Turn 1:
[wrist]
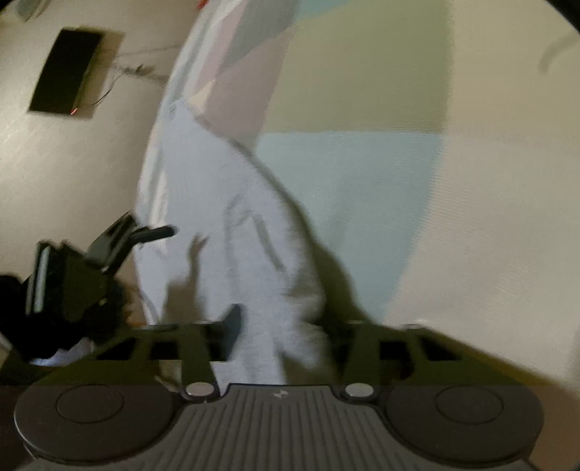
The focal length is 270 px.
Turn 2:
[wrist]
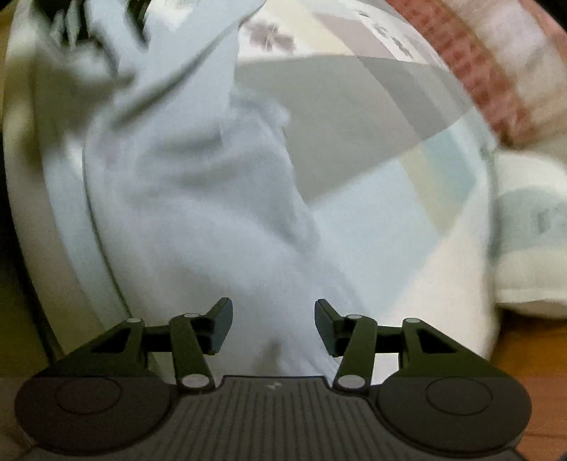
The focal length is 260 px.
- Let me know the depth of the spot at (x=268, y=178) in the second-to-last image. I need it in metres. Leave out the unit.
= 0.180
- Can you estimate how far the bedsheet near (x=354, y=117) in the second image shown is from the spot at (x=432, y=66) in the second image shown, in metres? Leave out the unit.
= 0.546
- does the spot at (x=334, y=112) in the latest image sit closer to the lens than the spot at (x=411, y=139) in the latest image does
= yes
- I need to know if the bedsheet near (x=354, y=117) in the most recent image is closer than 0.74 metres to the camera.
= yes
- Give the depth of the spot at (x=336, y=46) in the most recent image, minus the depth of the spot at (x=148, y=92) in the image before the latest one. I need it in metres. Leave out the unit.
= -1.183
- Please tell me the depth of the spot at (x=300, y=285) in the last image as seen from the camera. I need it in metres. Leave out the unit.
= 0.240
